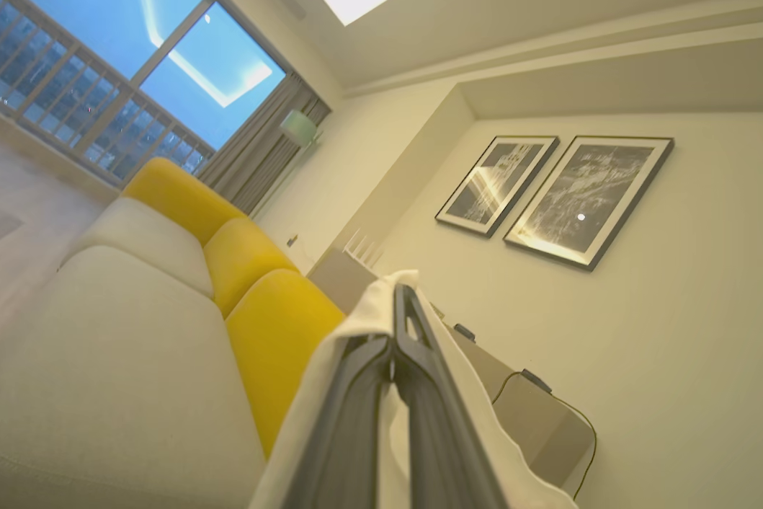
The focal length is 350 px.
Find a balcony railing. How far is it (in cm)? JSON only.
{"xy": [34, 71], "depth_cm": 271.4}
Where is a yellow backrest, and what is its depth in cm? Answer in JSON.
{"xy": [284, 316], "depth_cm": 130.2}
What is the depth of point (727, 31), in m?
1.129
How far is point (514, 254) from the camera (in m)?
1.553
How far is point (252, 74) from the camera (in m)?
3.556
